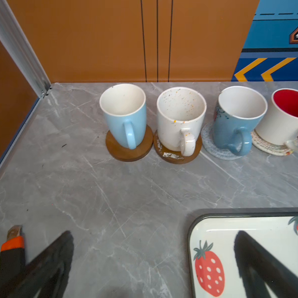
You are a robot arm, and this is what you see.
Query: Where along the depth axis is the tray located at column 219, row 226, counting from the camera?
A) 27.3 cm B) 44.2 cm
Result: A
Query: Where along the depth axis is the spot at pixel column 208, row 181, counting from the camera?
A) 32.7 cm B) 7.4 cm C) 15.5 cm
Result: A
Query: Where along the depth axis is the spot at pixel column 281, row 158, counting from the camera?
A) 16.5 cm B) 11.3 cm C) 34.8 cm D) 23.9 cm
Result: C
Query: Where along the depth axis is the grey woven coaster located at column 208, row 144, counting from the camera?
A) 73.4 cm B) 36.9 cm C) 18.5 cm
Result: B
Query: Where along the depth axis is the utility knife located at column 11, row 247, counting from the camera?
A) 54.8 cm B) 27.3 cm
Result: B
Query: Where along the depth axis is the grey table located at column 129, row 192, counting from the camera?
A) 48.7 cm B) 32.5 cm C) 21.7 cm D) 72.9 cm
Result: B
